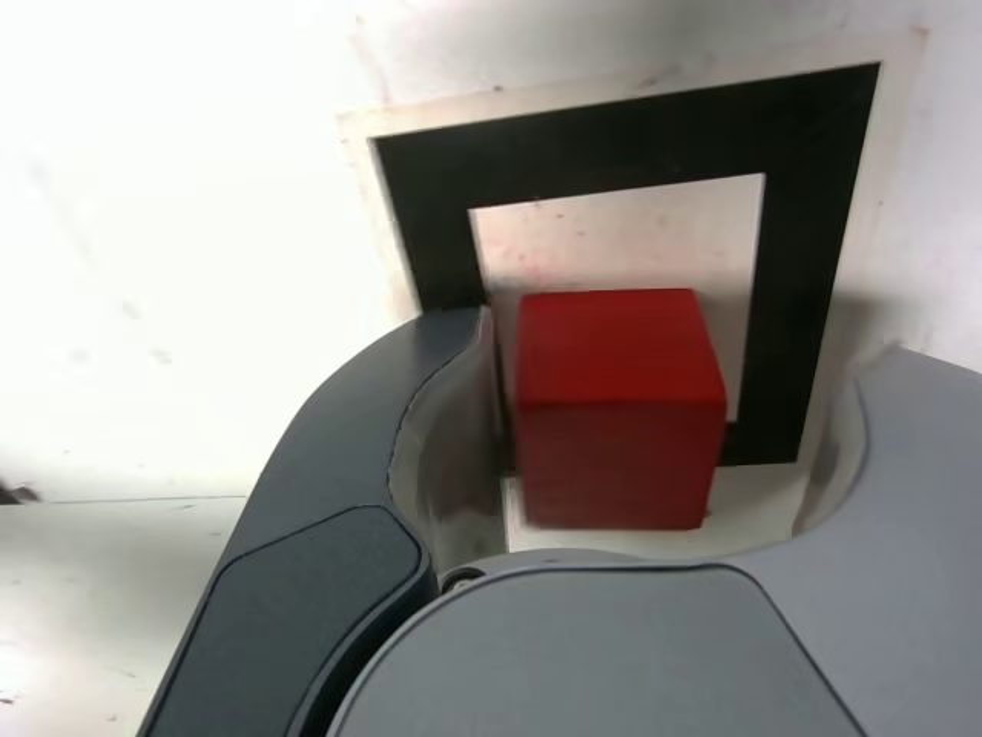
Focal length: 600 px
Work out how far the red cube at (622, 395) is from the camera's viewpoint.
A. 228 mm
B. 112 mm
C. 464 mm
B. 112 mm

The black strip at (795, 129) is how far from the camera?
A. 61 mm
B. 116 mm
B. 116 mm

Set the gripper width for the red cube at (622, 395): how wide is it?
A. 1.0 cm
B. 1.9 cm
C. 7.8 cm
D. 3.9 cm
D. 3.9 cm

